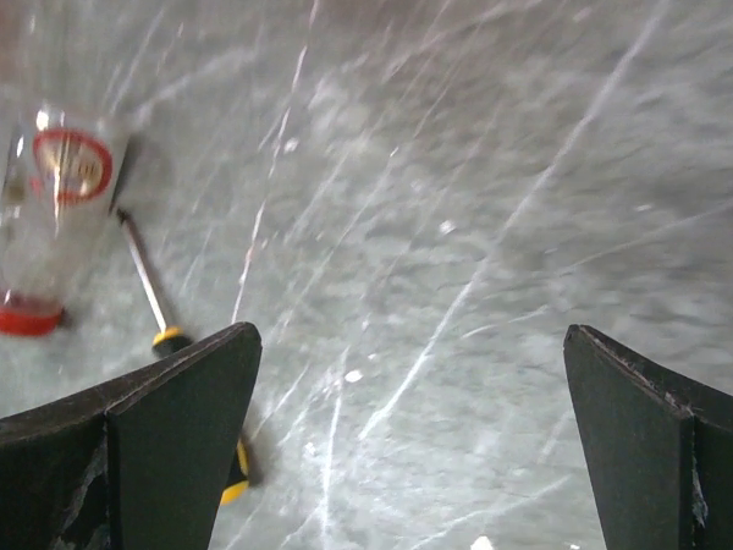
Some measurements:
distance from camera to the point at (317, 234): 31.2 cm
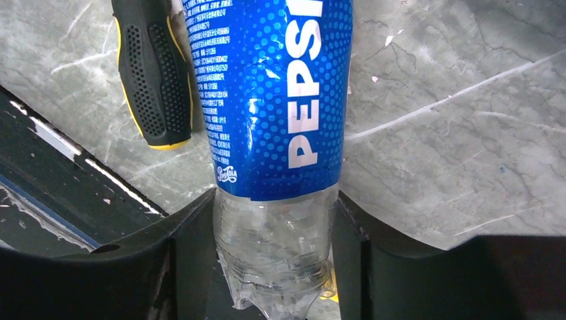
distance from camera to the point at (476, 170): 14.7 cm
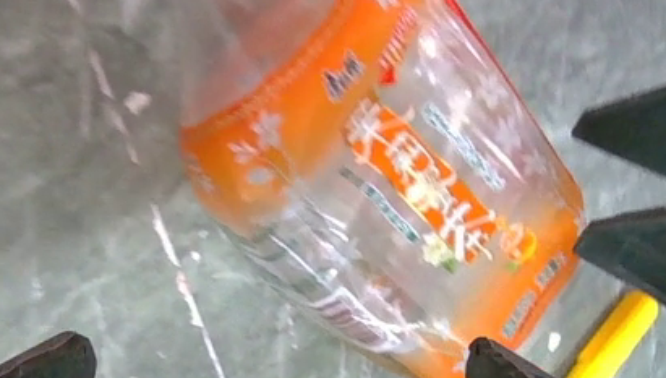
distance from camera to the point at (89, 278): 24.6 cm
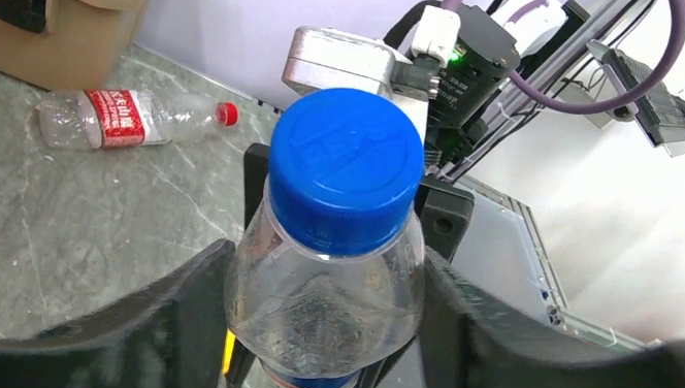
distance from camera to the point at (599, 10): 66.0 cm
